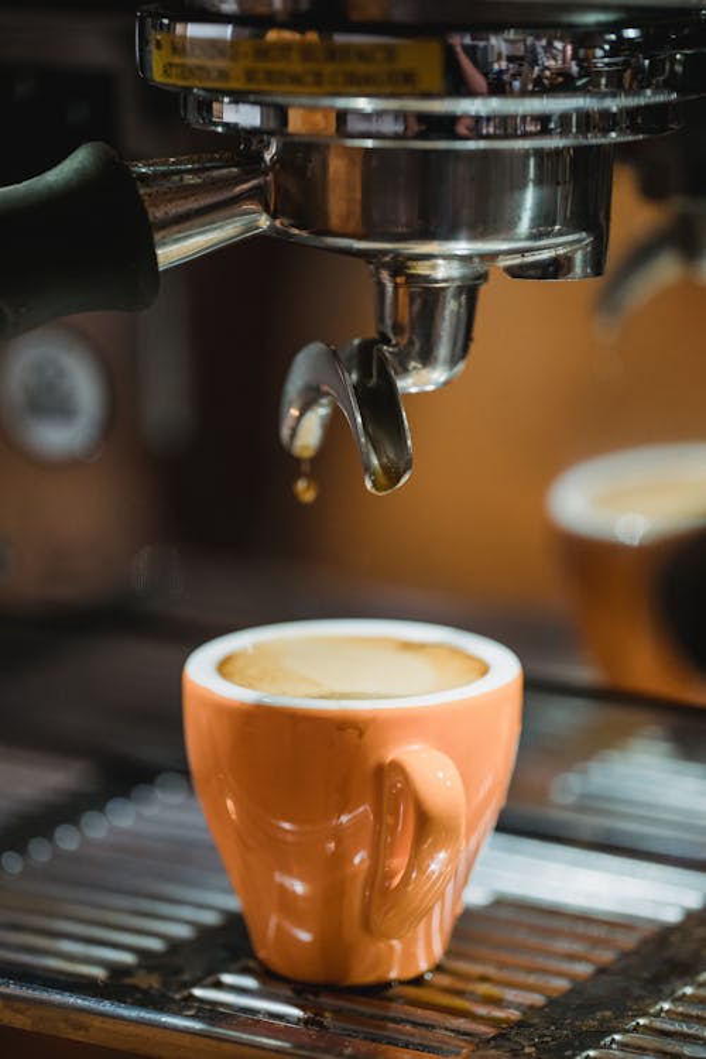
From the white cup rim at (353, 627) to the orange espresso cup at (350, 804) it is 0.066 metres.
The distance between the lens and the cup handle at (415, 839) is 0.537 metres.
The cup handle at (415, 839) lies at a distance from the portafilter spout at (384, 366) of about 0.091 metres.
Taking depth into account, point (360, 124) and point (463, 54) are 0.023 metres apart.
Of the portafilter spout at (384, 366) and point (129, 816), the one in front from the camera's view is the portafilter spout at (384, 366).
